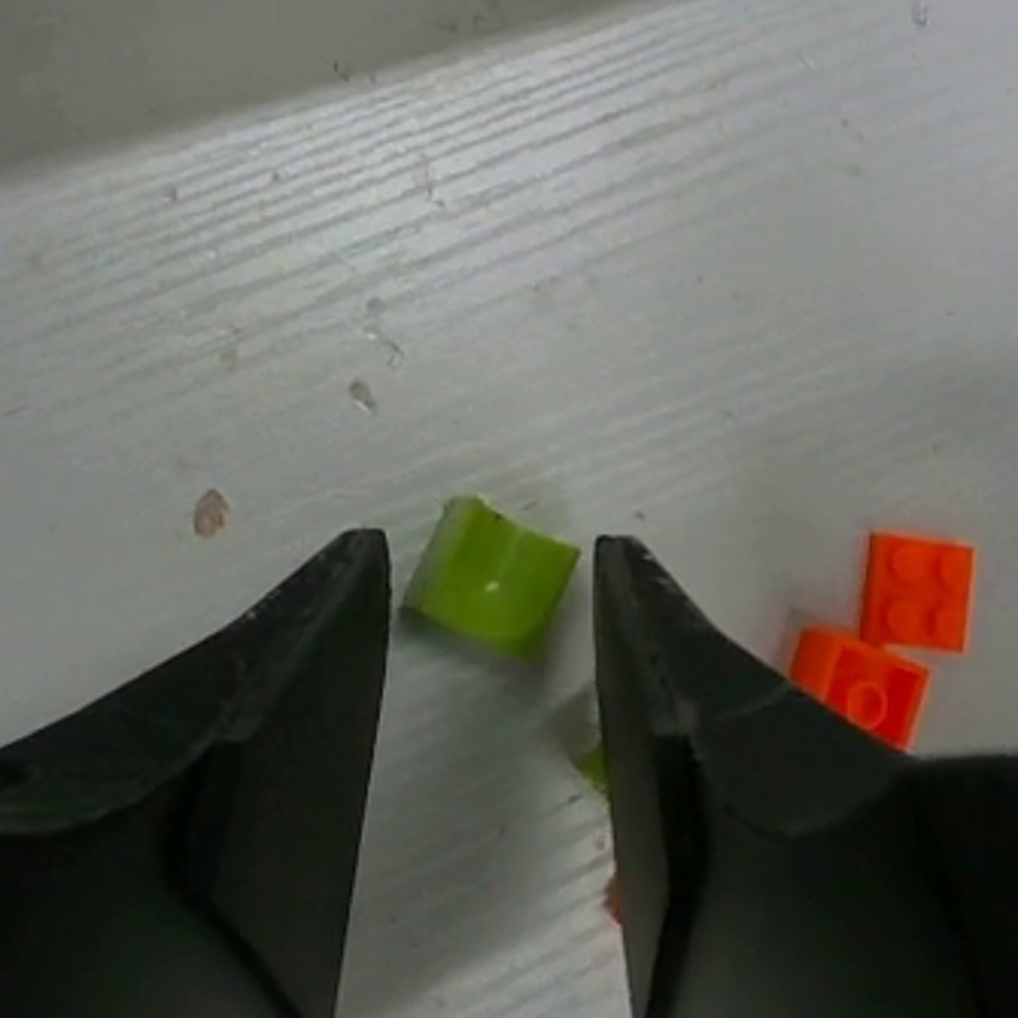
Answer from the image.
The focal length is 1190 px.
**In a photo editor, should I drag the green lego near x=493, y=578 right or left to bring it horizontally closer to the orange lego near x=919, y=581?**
Right

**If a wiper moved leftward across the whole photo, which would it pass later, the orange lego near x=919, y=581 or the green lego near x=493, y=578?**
The green lego

